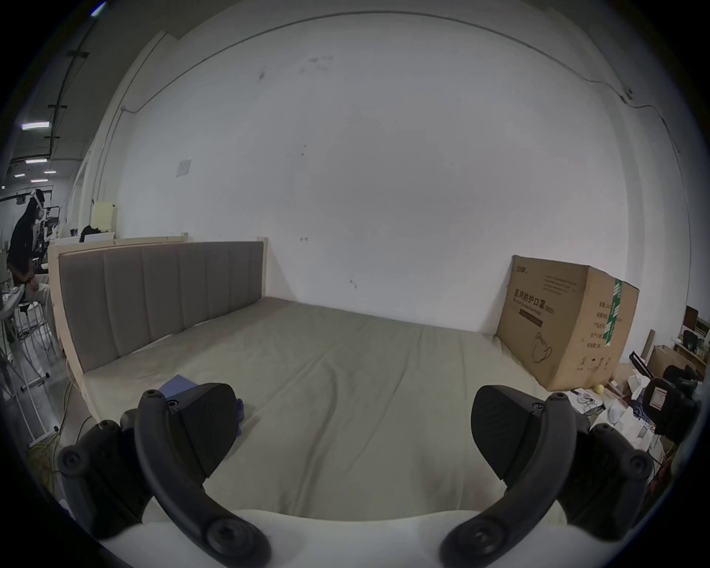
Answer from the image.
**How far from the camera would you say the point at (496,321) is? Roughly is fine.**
109 centimeters.

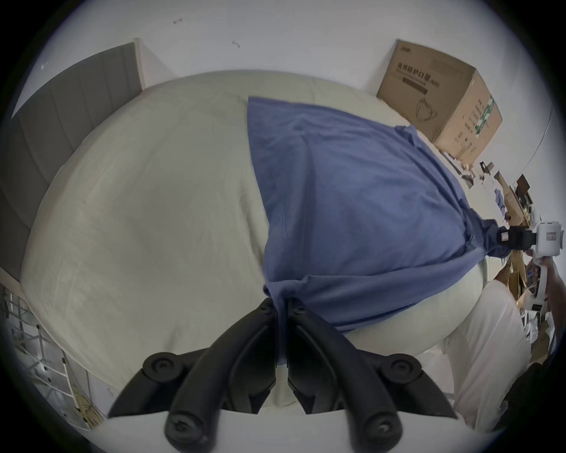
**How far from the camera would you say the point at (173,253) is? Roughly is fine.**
13 centimeters.

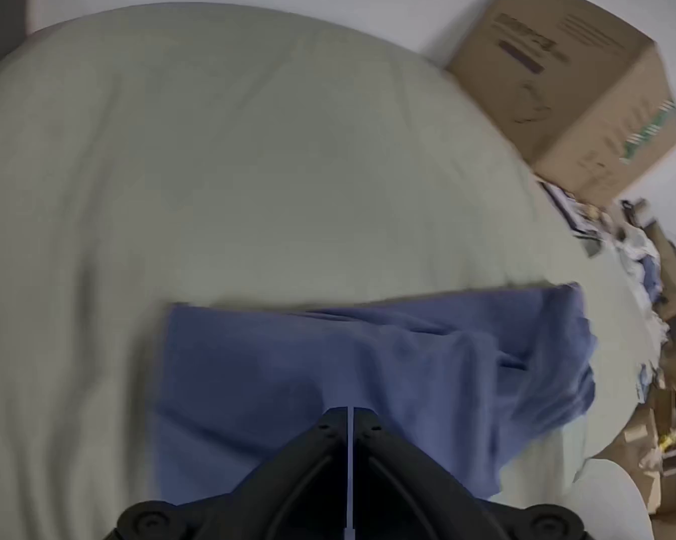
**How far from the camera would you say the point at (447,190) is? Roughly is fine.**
32 centimeters.

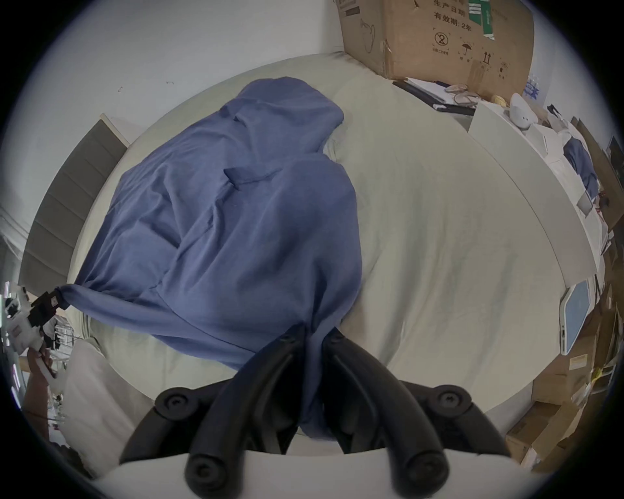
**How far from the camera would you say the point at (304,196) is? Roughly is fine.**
16 centimeters.

